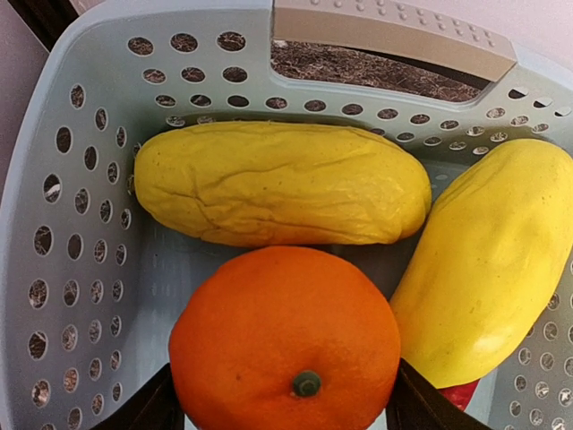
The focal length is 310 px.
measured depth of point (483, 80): 9 centimeters
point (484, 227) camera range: 8 centimeters
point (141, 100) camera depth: 11 centimeters
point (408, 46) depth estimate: 8 centimeters
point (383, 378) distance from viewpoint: 7 centimeters
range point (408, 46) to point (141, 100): 10 centimeters
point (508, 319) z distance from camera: 7 centimeters
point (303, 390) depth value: 6 centimeters
